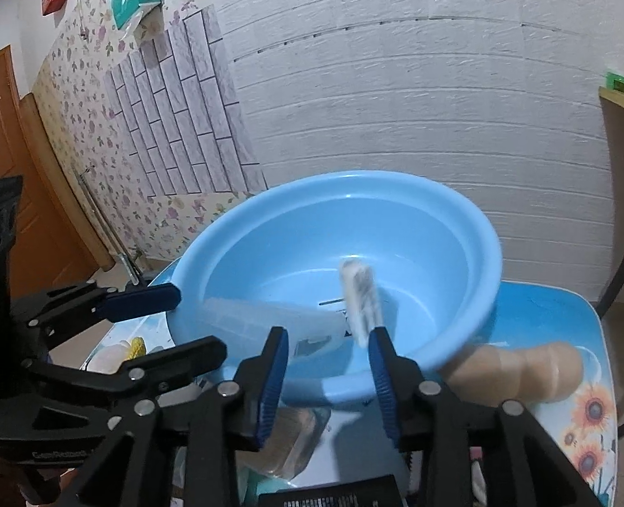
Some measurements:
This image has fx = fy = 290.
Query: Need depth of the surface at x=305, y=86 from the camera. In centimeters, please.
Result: About 58.3 centimeters
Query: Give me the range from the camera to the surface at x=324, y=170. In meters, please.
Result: About 0.718 meters
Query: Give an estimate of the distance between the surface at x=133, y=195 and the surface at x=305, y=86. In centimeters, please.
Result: About 99.0 centimeters
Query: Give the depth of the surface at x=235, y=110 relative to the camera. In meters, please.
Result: About 0.686 meters
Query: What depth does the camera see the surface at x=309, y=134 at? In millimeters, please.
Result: About 665 millimeters
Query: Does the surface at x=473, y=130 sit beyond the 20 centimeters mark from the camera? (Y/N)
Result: Y
